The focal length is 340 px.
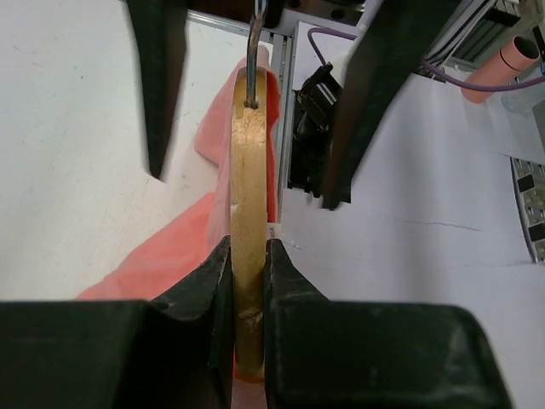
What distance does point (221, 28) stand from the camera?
65.8 centimetres

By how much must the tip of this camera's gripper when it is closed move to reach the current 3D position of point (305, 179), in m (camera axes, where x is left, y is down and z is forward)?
(-0.070, -0.064, 0.407)

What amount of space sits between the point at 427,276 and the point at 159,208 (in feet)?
1.46

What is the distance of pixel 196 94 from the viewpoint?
577 millimetres

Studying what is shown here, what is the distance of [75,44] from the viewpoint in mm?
557

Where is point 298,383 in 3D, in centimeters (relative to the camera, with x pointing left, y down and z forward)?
(-0.3, 1.6, 3.0)

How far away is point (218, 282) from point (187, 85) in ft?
1.82

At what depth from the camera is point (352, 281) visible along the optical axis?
513 mm

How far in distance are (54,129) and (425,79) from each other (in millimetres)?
736

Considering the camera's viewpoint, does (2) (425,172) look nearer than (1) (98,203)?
No

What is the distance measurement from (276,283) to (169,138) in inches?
2.57

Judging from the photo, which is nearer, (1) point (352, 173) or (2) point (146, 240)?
(1) point (352, 173)

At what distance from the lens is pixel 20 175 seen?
0.45 m

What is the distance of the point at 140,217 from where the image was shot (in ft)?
1.55

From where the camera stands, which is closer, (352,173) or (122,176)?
(352,173)

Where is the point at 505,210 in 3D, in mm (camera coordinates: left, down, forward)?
(-474, 5, 655)

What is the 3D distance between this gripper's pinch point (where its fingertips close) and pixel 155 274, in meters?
0.32

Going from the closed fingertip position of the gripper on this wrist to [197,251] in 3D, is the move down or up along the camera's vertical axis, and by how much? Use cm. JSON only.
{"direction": "down", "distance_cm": 4.3}

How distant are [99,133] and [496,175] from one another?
0.76 m

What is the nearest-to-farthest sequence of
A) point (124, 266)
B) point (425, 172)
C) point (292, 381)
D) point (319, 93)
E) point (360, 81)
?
1. point (292, 381)
2. point (360, 81)
3. point (124, 266)
4. point (319, 93)
5. point (425, 172)

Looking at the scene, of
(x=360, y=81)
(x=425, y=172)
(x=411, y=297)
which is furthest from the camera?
(x=425, y=172)

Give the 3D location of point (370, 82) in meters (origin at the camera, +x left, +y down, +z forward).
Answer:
(-0.033, -0.040, 0.106)

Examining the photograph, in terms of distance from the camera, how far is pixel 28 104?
1.628 feet

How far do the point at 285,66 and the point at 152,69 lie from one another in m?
0.61

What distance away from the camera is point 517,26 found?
0.86 meters

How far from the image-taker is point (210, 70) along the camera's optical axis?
1.986 ft

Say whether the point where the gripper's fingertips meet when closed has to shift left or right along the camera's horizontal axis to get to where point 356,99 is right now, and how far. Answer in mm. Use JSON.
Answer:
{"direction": "right", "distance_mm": 37}
